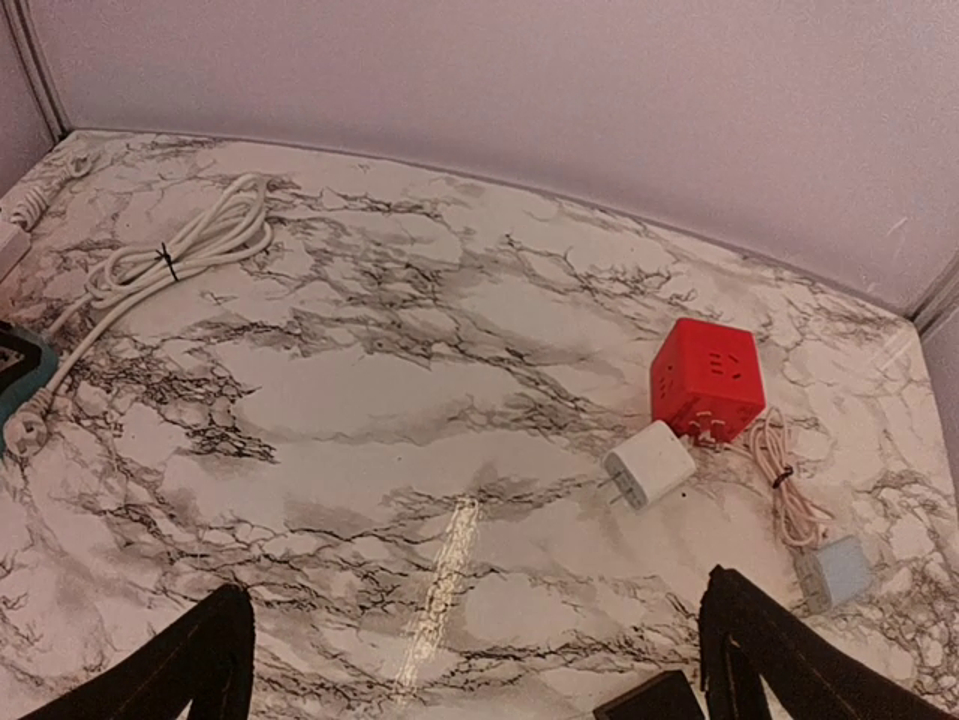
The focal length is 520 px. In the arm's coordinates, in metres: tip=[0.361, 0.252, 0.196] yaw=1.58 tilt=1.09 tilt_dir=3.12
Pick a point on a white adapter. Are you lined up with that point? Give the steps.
White adapter: pixel (651, 464)
Going straight down, the gripper lands at: (448, 660)
Offset right in the picture: about 0.120 m
Offset up in the picture: about 0.107 m
Picture right, in the arm's axes = (cos(yaw), sin(yaw)) = (cos(1.58), sin(1.58)) = (-0.009, 1.000)
Picture up, in the arm's axes = (-sin(yaw), cos(yaw)) = (-1.000, -0.009)
Move = offset right * picture right + offset up * picture up = 0.120 * (-0.009, 1.000) + 0.107 * (-1.000, -0.009) = (-0.108, 0.119) m
Goal = tip + move = (0.361, 0.252) + (-0.108, 0.119) = (0.253, 0.371) m
Distance to move = sqrt((-0.108)^2 + 0.119^2) = 0.161 m
Lined up (within 0.02 m)? 0.161 >= 0.02, so no
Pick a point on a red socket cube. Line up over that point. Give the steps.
Red socket cube: pixel (705, 374)
Going straight down, the gripper lands at: (448, 660)
Offset right in the picture: about 0.153 m
Offset up in the picture: about 0.151 m
Picture right, in the arm's axes = (cos(yaw), sin(yaw)) = (cos(1.58), sin(1.58)) = (-0.009, 1.000)
Picture up, in the arm's axes = (-sin(yaw), cos(yaw)) = (-1.000, -0.009)
Move = offset right * picture right + offset up * picture up = 0.153 * (-0.009, 1.000) + 0.151 * (-1.000, -0.009) = (-0.152, 0.152) m
Goal = tip + move = (0.361, 0.252) + (-0.152, 0.152) = (0.209, 0.404) m
Distance to move = sqrt((-0.152)^2 + 0.152^2) = 0.215 m
Lined up already (within 0.02 m)? 0.215 >= 0.02, so no
